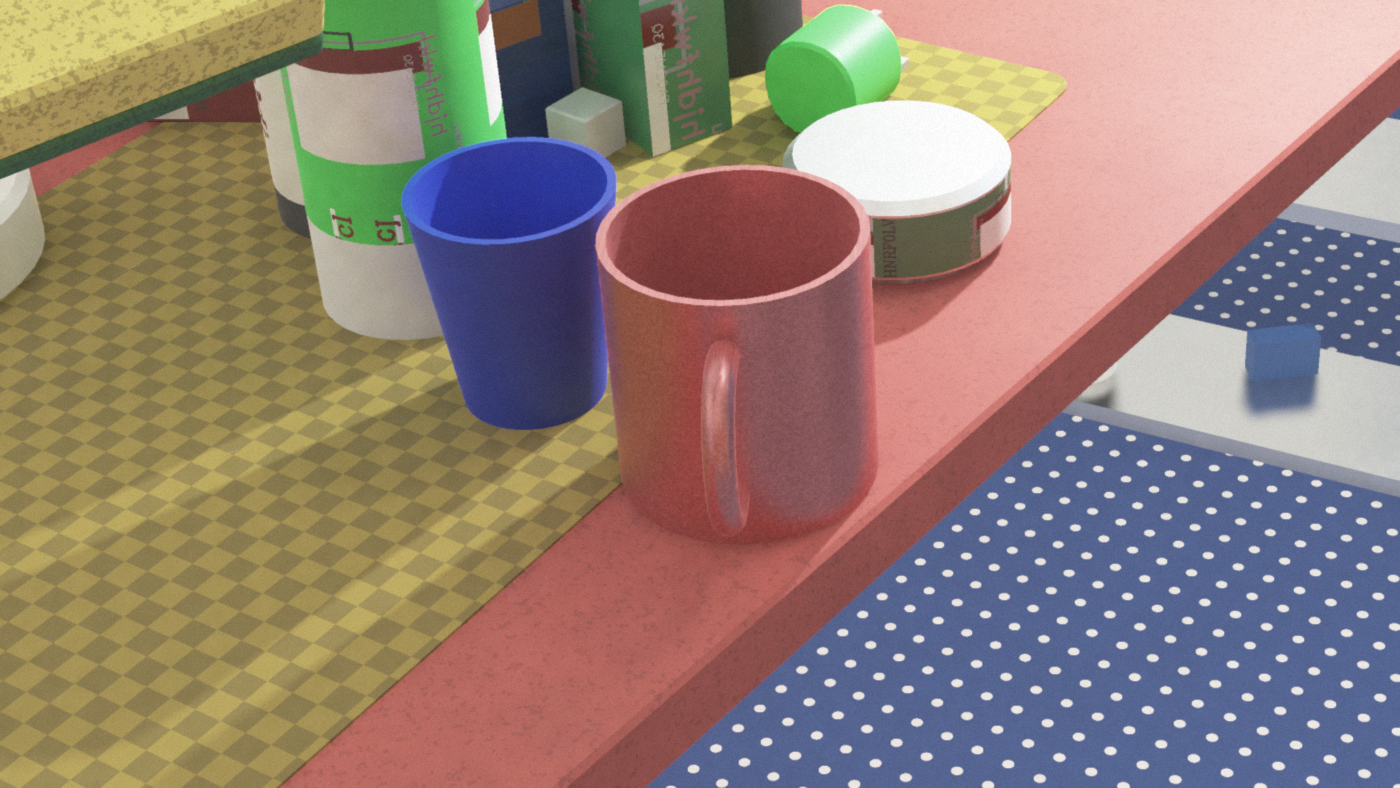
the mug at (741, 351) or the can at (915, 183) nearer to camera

the mug

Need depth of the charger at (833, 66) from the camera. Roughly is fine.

Roughly 97 centimetres.

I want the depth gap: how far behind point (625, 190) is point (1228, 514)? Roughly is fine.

The gap is 115 centimetres.

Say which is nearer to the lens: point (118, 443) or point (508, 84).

It's point (118, 443).

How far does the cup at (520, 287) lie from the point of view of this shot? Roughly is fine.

Maybe 80 centimetres.

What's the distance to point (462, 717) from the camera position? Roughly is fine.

The depth is 72 centimetres.

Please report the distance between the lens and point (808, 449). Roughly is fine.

77 centimetres or so.

